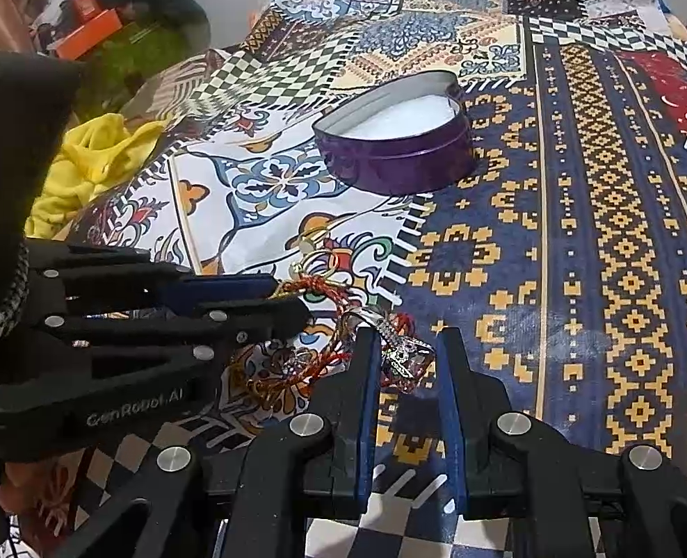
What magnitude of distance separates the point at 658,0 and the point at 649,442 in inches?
28.34

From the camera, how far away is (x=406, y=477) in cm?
12.7

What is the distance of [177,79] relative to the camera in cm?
107.3

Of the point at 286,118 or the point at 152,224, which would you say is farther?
the point at 286,118

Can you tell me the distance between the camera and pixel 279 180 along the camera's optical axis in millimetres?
282

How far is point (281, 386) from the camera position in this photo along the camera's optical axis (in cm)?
17.2

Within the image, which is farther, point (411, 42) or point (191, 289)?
point (411, 42)

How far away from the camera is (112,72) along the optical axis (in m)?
1.347

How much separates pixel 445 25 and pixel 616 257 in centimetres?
31.6

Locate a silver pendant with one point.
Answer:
(405, 349)

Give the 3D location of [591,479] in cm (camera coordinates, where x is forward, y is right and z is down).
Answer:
(6.1, 4.2, 3.7)

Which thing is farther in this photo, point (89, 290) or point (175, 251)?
point (175, 251)

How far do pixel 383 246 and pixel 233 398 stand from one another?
100mm

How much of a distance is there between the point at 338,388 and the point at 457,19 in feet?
1.334

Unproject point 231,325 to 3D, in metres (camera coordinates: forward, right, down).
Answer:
(0.159, -0.042, 0.018)

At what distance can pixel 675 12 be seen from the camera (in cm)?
92.0

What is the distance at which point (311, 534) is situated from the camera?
12.0cm

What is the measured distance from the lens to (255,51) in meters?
0.538
